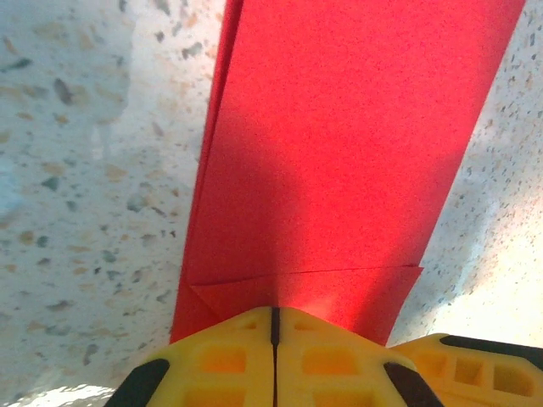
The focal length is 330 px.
[request] What depth does the camera see the spot at (42, 236) at? [centimetres]
[reply] 5.6cm.
[request] is the spot at (333, 77) closer than 20cm to the camera
[reply] Yep.
[request] Say the depth of the spot at (227, 133). [centimetres]
[reply] 6.7cm.
[request] Give me the range from the camera to the spot at (75, 392). [centimetres]
[reply] 7.0cm.
[request] Find the distance between the spot at (207, 176) and the spot at (50, 23). [centimetres]
[reply] 3.5cm.
[request] How far back from the lens is the spot at (50, 23)? [centimetres]
[reply] 4.7cm.
[request] From this vantage point, how far off is the spot at (207, 176)? [centimetres]
[reply] 6.8cm.
